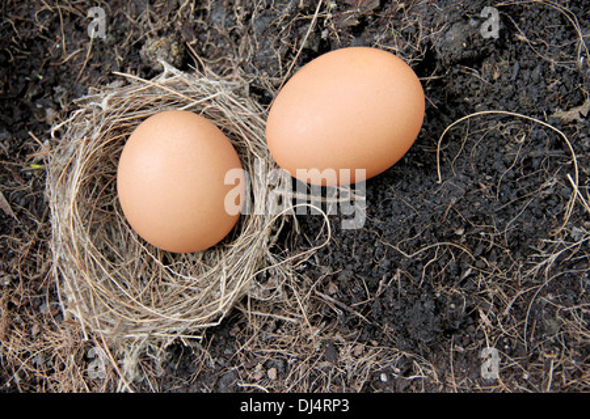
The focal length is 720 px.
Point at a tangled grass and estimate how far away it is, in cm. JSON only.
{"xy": [116, 250], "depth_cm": 27.9}
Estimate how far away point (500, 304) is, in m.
0.252
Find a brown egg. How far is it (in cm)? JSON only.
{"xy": [345, 115], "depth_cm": 23.6}
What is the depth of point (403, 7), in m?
0.266
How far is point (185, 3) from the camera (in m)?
0.286
